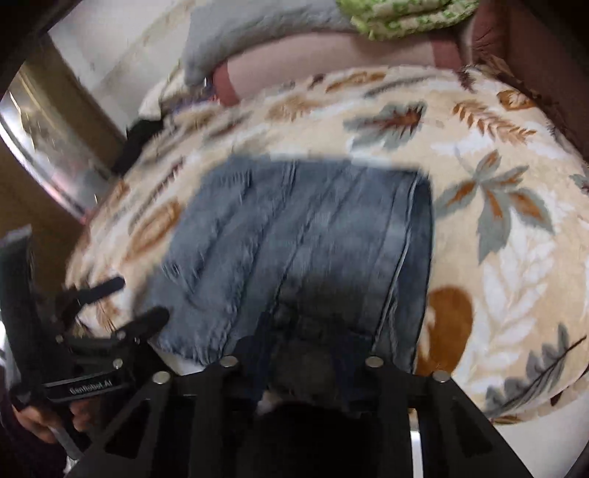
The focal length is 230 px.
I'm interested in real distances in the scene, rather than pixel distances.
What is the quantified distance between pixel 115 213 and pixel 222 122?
391 mm

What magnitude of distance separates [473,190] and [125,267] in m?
0.48

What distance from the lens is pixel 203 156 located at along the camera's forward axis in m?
0.41

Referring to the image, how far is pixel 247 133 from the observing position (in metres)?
0.39

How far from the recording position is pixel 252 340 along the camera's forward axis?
0.321 ft

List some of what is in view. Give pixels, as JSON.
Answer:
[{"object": "blanket", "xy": [496, 228]}, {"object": "pants", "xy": [302, 250]}]

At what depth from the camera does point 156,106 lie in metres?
0.60

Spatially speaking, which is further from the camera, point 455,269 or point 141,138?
point 141,138

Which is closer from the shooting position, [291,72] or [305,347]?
[305,347]

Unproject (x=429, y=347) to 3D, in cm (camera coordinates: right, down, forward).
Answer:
(9.0, 6.0, 12.7)

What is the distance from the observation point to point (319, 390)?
0.12m

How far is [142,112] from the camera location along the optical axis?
631mm

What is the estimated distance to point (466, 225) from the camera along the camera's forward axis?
151mm

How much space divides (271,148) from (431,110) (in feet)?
0.88

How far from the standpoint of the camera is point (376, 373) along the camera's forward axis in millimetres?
71

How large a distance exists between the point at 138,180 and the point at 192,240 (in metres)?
0.53

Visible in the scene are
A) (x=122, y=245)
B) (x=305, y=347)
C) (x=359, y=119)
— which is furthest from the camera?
(x=122, y=245)

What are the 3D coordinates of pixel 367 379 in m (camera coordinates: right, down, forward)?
(0.025, 0.044, 0.071)
